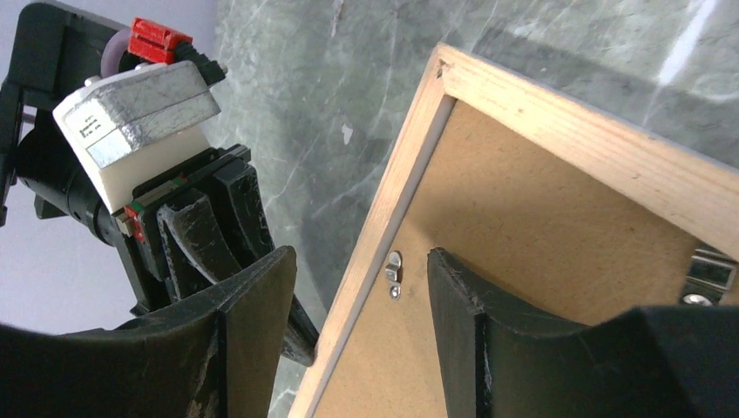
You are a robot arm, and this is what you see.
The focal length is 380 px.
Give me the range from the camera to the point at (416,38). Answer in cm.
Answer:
roughly 18cm
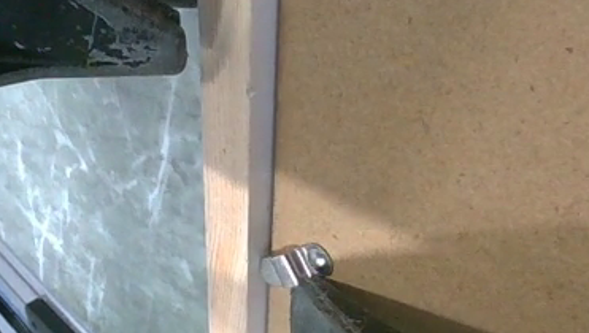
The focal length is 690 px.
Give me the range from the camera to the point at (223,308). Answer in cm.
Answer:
roughly 17cm
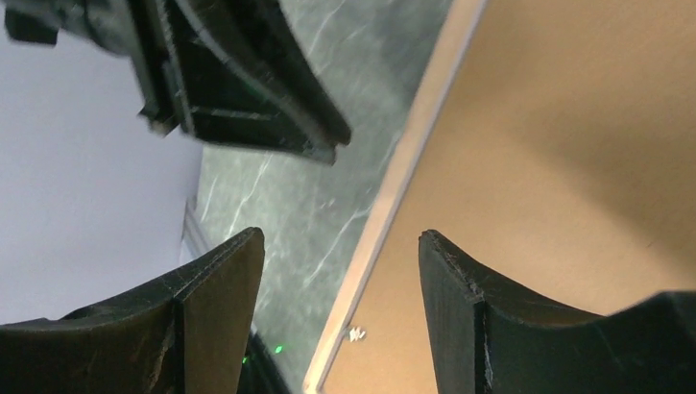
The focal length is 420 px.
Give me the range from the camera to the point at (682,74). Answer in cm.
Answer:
roughly 14cm
